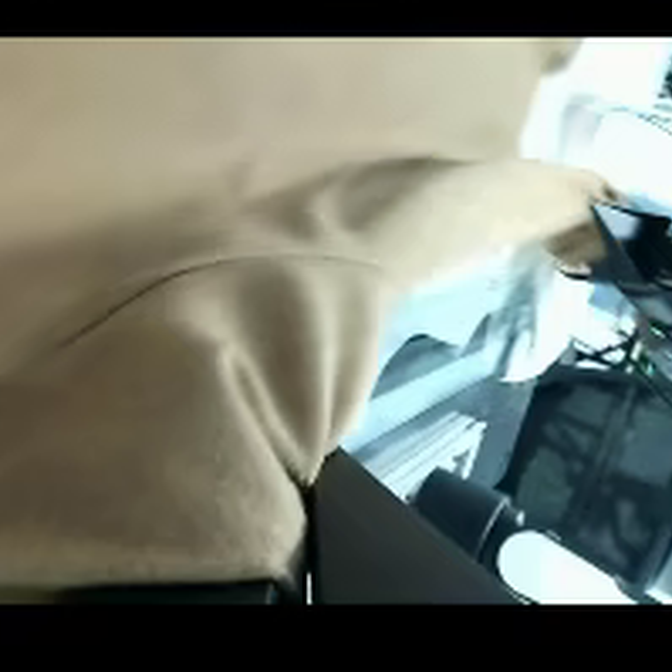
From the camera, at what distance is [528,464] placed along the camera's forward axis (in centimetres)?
170.9

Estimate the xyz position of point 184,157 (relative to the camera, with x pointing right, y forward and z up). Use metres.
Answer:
(-0.057, 0.299, 0.067)

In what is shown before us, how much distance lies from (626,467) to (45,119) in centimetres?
158.4

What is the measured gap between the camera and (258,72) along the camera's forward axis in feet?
1.045

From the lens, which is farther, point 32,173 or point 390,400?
point 390,400

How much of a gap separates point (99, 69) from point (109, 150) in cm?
2.7

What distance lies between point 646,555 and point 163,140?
1.535 m

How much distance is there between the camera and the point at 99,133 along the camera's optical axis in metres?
0.259

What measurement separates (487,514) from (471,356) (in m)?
0.169

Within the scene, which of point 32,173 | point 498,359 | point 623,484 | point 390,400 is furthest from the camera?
point 623,484

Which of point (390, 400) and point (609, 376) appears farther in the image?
point (609, 376)

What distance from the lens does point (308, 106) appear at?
1.180ft

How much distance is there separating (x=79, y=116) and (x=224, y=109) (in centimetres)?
7.3

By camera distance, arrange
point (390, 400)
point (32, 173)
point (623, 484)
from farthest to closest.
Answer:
point (623, 484), point (390, 400), point (32, 173)

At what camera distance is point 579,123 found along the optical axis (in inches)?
31.11

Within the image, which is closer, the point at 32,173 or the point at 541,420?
the point at 32,173

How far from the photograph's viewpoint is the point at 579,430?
169.0cm

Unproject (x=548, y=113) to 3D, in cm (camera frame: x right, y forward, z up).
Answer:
(17.9, 69.0, 18.8)

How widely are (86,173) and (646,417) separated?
5.158 ft

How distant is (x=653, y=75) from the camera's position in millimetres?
1005

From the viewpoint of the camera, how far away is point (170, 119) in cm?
28.5

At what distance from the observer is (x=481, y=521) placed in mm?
704

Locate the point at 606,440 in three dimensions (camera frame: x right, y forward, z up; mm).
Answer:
(545, 1666, -212)
